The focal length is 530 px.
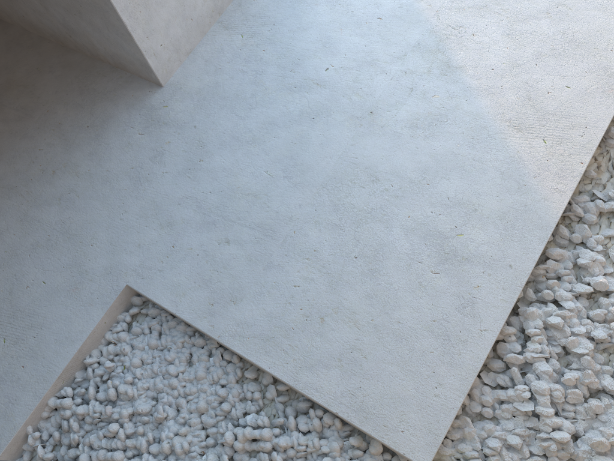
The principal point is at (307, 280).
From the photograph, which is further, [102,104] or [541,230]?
[102,104]

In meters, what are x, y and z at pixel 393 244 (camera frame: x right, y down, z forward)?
(0.29, -0.12, 1.77)

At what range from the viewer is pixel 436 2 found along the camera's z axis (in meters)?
2.14

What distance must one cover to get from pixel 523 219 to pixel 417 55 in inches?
31.6

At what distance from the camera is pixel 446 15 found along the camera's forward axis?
2.11m

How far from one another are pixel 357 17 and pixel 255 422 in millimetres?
1665

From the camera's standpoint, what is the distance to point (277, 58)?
2188mm

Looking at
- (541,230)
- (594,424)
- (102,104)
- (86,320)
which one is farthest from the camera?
(102,104)

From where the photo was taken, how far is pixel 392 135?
1.94 m

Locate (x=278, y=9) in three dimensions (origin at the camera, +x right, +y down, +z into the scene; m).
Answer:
(-0.12, -1.17, 2.29)

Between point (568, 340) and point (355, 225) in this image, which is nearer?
point (568, 340)

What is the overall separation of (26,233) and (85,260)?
12.3 inches

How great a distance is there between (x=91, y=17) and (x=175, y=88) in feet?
1.29

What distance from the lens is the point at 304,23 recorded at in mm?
2234

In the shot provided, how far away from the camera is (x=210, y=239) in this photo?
6.28ft

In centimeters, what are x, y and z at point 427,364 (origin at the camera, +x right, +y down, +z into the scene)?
(36, 25, 160)

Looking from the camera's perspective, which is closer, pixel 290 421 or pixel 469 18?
pixel 290 421

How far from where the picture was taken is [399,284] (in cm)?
171

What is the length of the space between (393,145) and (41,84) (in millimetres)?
1636

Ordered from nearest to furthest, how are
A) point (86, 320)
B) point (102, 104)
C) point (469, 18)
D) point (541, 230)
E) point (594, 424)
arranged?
point (594, 424) → point (541, 230) → point (86, 320) → point (469, 18) → point (102, 104)

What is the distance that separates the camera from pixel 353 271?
69.4 inches

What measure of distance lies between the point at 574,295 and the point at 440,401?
1.87 ft

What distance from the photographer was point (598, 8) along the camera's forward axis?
198 cm
